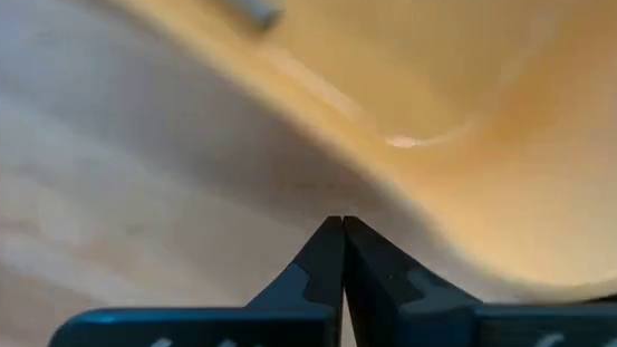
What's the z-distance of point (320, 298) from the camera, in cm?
Looks like 6.1 centimetres.
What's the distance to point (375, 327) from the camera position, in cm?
Maybe 7.2 centimetres.
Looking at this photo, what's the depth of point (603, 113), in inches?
Roughly 4.8 inches.
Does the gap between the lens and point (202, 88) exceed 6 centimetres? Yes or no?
Yes
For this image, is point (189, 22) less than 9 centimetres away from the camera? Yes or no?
No
